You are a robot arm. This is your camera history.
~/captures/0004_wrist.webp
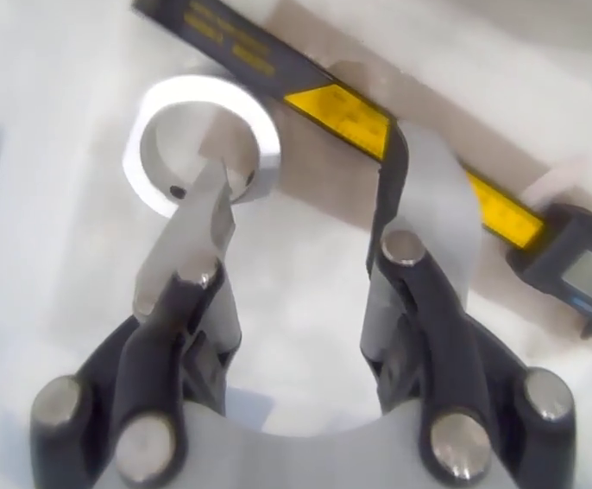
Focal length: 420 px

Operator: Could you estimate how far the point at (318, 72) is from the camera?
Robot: 12.2 centimeters
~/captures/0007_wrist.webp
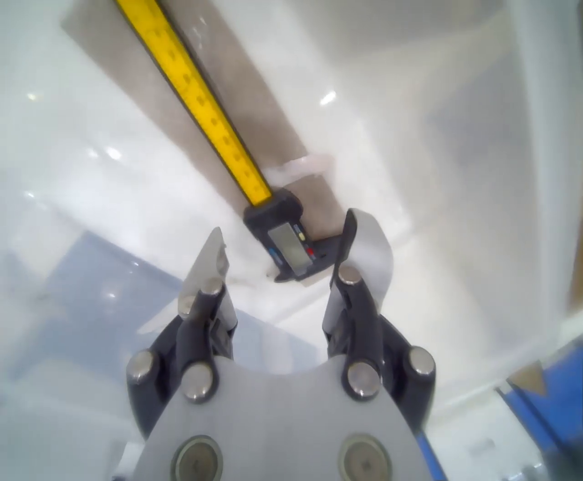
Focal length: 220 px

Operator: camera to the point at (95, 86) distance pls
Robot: 10.0 centimeters
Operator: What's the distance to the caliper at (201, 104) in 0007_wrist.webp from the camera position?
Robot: 10.2 centimeters
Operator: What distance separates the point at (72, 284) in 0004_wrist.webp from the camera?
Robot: 16.9 centimeters
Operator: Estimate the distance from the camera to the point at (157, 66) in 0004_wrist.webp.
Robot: 12.5 centimeters
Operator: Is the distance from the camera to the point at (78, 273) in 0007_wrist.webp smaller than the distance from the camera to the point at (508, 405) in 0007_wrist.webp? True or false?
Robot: true
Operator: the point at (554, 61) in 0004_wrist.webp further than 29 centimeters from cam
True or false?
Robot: false
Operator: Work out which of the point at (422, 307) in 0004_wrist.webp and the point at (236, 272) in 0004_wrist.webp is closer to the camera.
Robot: the point at (422, 307) in 0004_wrist.webp
